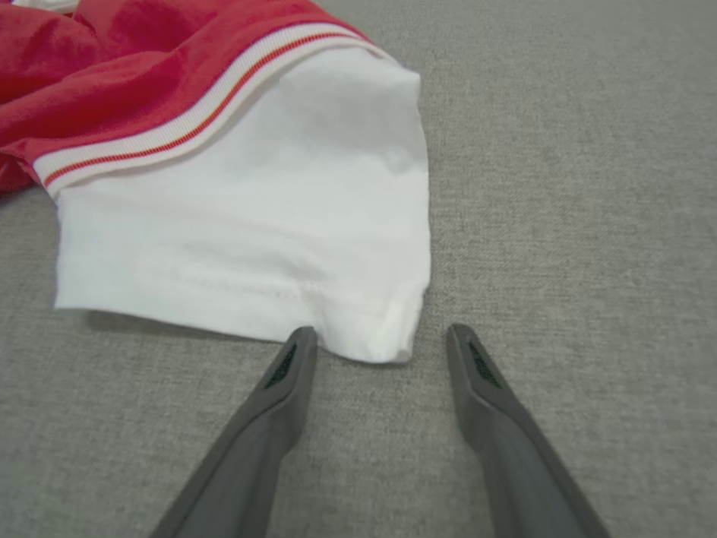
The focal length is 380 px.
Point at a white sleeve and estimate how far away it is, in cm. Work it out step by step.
Location: (257, 238)
Edges: (58, 202), (427, 205)
Apparent size = √((427 − 58)² + (205 − 202)²) = 369 px
Actual size ≈ 12.4 cm
Distance = focal length × actual size / apparent size = 380 × 12.4 / 369 = 12.8 cm
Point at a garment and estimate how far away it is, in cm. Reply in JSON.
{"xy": [206, 120], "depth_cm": 13.3}
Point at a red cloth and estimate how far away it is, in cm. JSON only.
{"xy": [23, 82], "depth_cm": 14.1}
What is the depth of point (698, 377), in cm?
8.7
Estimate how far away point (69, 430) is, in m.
0.097
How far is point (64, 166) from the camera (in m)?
0.131
